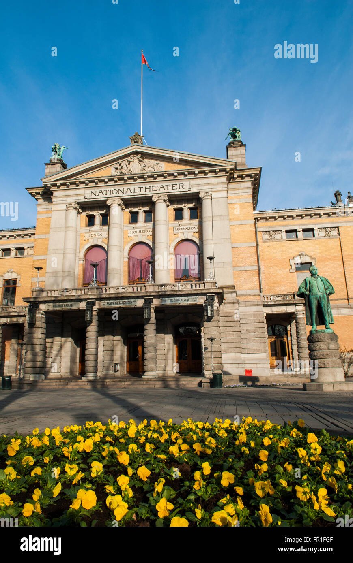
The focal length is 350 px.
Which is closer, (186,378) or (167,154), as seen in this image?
(186,378)

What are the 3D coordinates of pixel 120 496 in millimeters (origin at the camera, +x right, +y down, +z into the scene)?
(-506, 1953, 3158)

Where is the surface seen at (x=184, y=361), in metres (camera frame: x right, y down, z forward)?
(0.75, 7.22, 31.36)

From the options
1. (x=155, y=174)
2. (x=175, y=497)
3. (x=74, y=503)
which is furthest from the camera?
(x=155, y=174)

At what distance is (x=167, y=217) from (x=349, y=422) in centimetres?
2797

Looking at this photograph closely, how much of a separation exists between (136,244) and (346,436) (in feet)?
97.8

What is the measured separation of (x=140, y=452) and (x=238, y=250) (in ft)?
94.8

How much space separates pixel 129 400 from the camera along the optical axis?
1471 centimetres

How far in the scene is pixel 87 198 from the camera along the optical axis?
115 feet

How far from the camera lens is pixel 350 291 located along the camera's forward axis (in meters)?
38.6

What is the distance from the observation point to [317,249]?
4066 cm

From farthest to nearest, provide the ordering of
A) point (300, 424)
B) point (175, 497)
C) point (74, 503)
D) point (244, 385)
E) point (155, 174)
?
point (155, 174), point (244, 385), point (300, 424), point (175, 497), point (74, 503)

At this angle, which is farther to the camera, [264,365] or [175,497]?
[264,365]

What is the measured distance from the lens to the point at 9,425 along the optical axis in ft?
28.5

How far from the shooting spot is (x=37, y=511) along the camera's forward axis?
310 cm

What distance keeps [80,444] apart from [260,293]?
28011 mm

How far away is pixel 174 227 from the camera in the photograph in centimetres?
3381

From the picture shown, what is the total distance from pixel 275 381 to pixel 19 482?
82.8 feet

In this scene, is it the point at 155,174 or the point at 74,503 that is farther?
the point at 155,174

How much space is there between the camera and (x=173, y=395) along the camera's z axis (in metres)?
17.4

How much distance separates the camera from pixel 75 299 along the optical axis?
28766 mm

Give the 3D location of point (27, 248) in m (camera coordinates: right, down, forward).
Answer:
(-19.06, -4.24, 44.62)

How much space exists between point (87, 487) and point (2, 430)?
5401 mm
